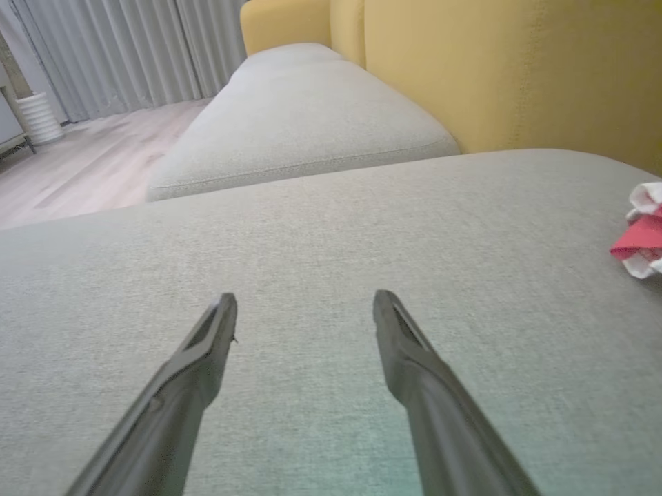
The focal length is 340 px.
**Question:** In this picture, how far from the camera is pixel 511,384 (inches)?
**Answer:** It's roughly 6.2 in from the lens.

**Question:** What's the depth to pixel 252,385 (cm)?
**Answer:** It's roughly 16.3 cm from the lens.

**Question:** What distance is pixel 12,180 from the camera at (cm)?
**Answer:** Depth: 192.2 cm.

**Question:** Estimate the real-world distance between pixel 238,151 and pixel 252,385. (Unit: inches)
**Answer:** Straight line: 19.5 in.

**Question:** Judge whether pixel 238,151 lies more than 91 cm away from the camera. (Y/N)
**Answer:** N.

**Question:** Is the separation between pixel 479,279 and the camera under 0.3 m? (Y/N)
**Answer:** Y.

